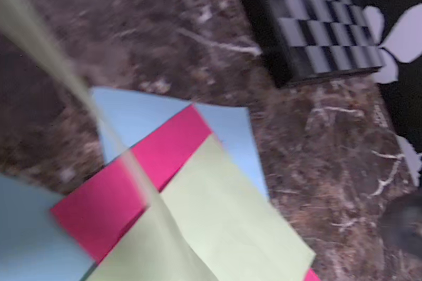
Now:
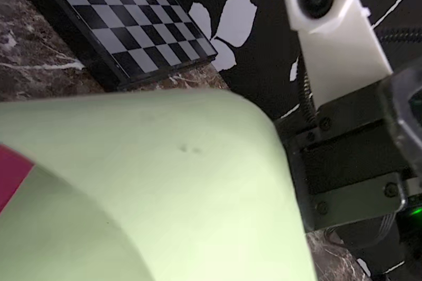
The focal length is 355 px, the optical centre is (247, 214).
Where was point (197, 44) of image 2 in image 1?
[368, 52]
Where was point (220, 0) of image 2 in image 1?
[400, 8]
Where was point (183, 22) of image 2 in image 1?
[359, 25]
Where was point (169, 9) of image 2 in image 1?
[349, 8]
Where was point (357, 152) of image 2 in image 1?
moved
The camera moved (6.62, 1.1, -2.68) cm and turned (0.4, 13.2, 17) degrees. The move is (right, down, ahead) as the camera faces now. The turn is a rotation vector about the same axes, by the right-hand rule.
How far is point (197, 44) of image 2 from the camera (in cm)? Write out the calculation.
Same point in image 1: (368, 52)
Lens distortion: small, but non-square pixels can throw off triangulation
Depth ≈ 59.4 cm
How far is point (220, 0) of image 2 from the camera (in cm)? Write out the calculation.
Same point in image 1: (400, 8)
Lens distortion: small, but non-square pixels can throw off triangulation
Depth ≈ 70.5 cm
